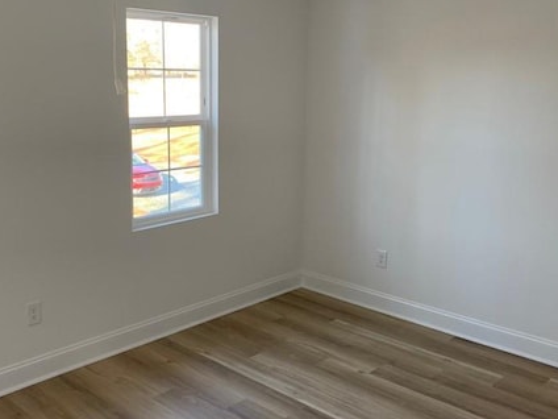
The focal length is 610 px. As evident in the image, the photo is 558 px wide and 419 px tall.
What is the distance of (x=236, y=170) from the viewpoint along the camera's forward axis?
13.6 feet

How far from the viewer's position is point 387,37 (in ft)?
13.3

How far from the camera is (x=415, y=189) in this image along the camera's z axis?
13.4ft

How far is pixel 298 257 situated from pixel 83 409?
7.24ft

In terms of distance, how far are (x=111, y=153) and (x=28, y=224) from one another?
0.60 m

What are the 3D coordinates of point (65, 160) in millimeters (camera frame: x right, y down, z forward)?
(-1126, -260, 3175)

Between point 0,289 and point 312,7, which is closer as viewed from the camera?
point 0,289

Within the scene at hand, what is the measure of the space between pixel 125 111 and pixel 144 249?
84 cm

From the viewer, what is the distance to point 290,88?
440 centimetres

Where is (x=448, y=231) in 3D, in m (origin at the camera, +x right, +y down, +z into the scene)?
(1.08, 0.14, 3.97)

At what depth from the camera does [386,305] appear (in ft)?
14.3

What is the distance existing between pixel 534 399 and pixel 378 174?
1.71 m

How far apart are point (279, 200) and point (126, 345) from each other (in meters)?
1.54

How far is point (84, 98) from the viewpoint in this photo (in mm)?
3207

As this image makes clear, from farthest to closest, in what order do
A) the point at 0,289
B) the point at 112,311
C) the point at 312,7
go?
the point at 312,7 > the point at 112,311 > the point at 0,289

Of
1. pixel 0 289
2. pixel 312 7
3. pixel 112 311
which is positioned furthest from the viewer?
pixel 312 7

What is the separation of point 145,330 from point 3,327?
91cm

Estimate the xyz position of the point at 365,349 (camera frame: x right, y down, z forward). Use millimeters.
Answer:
(524, 854, 3773)

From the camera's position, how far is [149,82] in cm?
359

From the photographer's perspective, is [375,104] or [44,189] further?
[375,104]

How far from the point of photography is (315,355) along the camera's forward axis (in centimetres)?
368

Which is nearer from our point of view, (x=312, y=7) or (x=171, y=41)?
(x=171, y=41)

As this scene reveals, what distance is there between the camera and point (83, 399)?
10.1 ft
